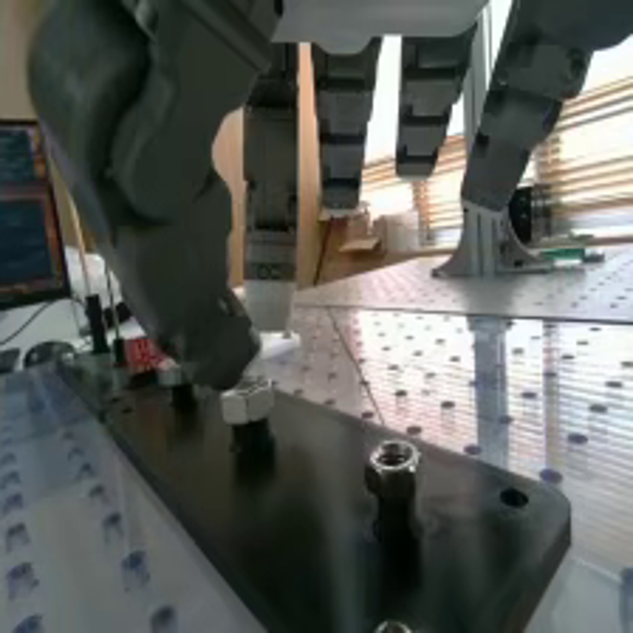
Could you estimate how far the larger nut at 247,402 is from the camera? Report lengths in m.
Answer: 0.136 meters.
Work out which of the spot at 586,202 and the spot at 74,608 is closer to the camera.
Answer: The spot at 74,608.
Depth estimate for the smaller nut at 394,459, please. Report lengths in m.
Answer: 0.096 meters.
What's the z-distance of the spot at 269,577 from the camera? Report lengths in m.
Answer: 0.087 meters.
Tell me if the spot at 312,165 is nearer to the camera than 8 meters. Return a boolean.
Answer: True
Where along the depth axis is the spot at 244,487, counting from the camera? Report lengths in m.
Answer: 0.121 meters.
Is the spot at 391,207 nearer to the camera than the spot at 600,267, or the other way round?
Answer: The spot at 600,267.
